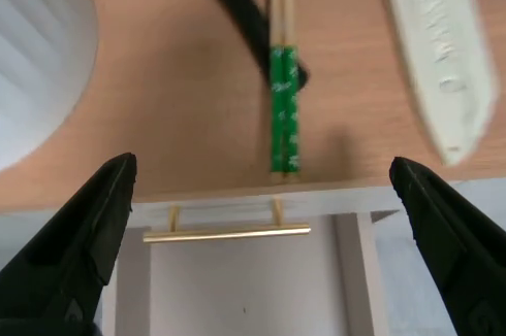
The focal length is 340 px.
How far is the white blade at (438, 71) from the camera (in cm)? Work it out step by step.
True size ≈ 5.0 cm
Edges: (411, 79), (490, 58)
Size in pixels = √((490 - 411)² + (79 - 58)²) = 82 px
Depth = focal length · true size / size in pixels = 340 · 5.0 / 82 = 20.7 cm
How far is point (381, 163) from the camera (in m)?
0.19
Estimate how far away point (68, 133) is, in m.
0.21
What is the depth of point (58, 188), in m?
0.20
